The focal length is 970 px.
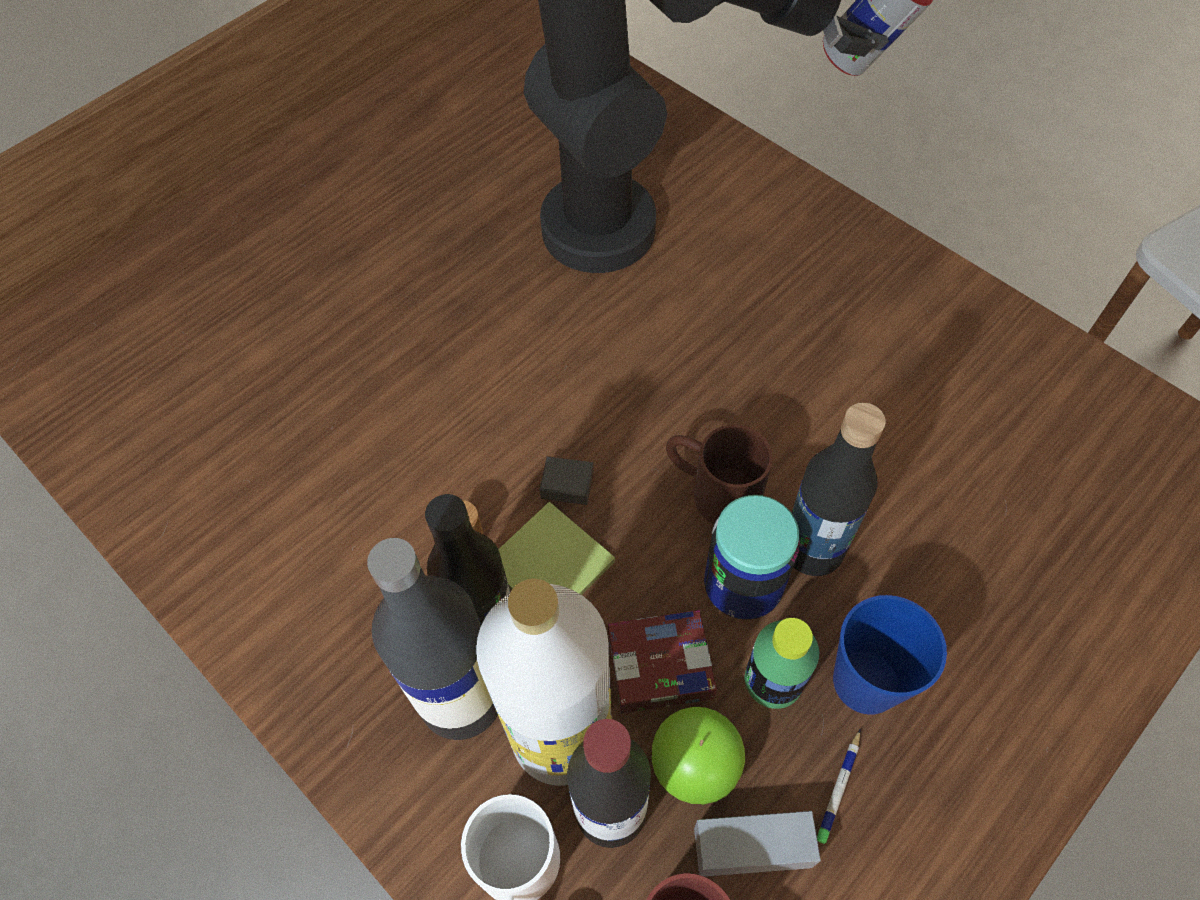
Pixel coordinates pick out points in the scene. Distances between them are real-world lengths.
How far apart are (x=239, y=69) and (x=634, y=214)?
1.616ft

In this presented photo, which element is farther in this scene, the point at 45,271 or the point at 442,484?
the point at 45,271

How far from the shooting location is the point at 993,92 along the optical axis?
2.204 m

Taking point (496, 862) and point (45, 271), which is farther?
point (45, 271)

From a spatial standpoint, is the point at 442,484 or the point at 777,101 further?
the point at 777,101

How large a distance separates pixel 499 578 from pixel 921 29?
2.075 m

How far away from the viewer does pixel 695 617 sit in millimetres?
869

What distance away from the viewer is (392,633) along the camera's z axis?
668mm

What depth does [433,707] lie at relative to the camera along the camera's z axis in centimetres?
75.9

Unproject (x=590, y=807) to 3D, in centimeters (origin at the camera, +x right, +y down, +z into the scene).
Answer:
(-0.7, 25.0, 67.8)

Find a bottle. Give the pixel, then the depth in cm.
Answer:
[545,673], 60.9 cm

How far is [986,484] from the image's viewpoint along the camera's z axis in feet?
3.160

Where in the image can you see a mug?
(726, 462)

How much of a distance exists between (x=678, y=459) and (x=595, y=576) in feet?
0.462

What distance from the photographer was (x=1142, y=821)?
1417mm

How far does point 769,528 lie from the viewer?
32.08 inches

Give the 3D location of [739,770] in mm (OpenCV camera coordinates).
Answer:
(112, 258, 781)

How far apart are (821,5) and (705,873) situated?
885 millimetres

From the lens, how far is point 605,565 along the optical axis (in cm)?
91.8
